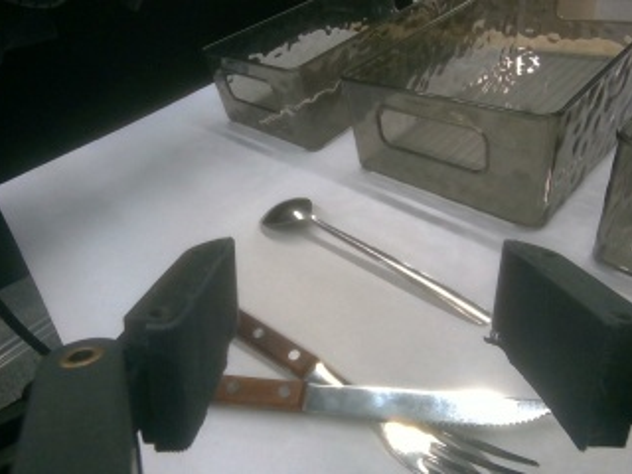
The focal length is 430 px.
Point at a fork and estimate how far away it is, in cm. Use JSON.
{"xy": [431, 449], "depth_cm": 17.8}
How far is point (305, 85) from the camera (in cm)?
34.9
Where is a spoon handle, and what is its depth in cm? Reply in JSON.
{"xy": [459, 303], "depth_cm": 23.2}
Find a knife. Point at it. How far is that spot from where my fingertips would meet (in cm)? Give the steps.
Where the fingertips would meet: at (361, 262), depth ≈ 11.2 cm
Knife: at (382, 403), depth ≈ 19.2 cm
Ahead = object depth - fingertip depth = 19.2 - 11.2 = 8.0 cm
Right of the fingertips ≈ 1.6 cm
Down from the fingertips ≈ 6.8 cm
Total distance = √(ahead² + right² + down²) = √(8.0² + 1.6² + 6.8²) = 10.6 cm
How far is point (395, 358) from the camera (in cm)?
21.5
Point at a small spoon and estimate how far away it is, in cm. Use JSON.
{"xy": [291, 214], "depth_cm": 31.9}
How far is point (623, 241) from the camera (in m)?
0.21
